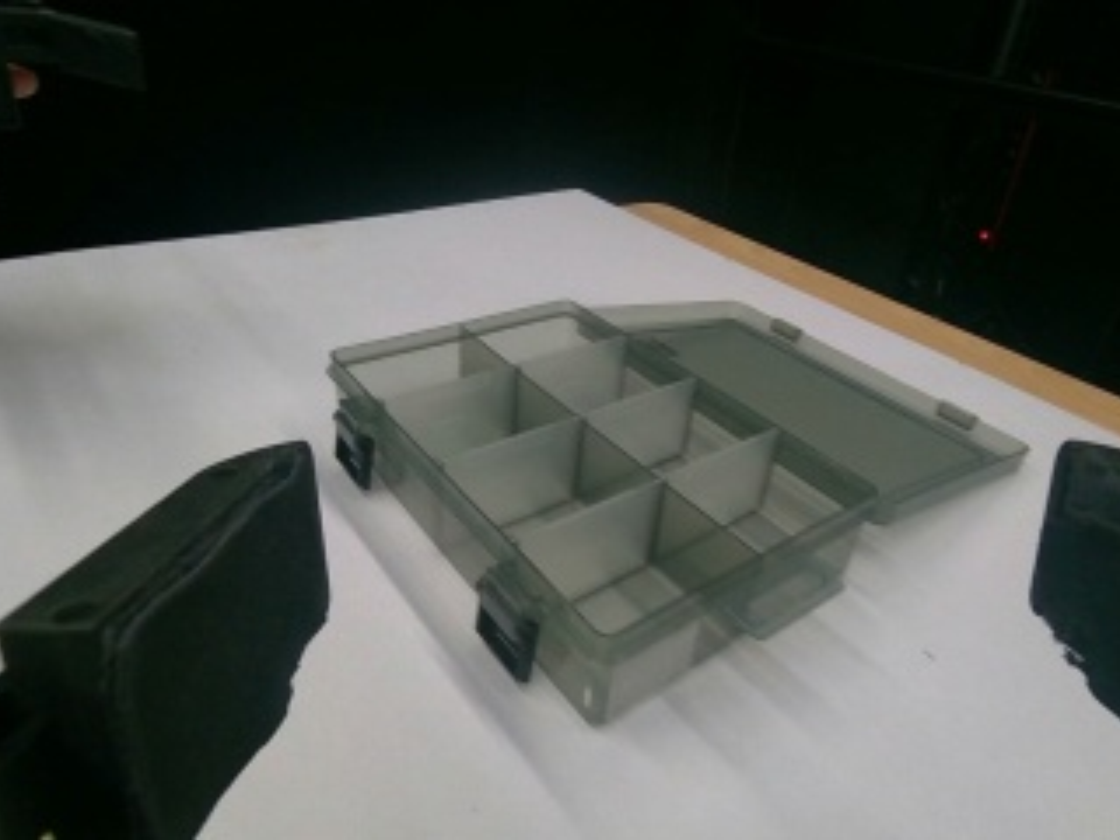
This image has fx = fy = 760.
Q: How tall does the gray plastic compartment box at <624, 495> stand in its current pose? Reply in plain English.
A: It stands 0.04m high.
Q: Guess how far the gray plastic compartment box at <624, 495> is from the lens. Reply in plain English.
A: It's about 0.26m away.
